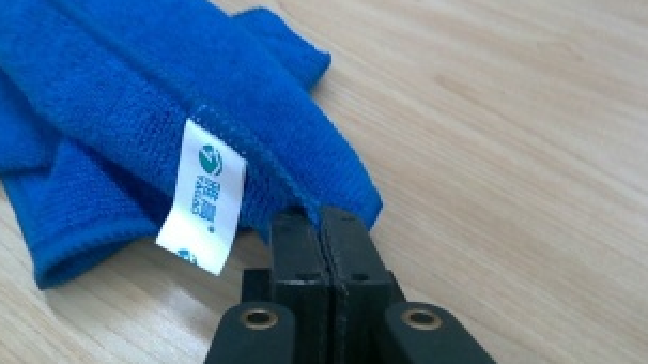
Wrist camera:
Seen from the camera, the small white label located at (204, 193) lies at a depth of 11.1 centimetres.
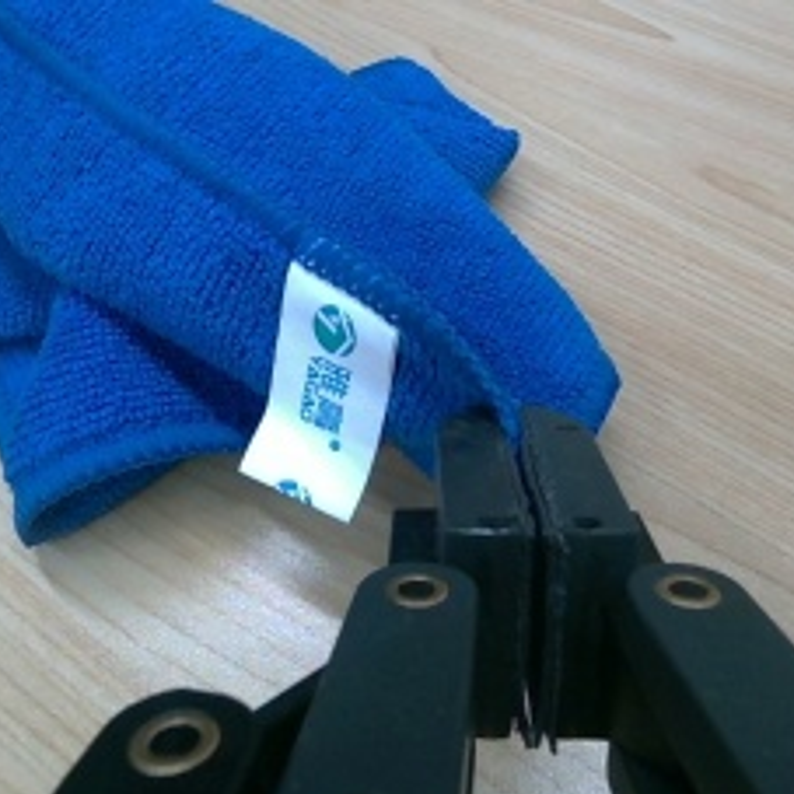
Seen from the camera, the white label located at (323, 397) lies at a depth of 11.1 centimetres.
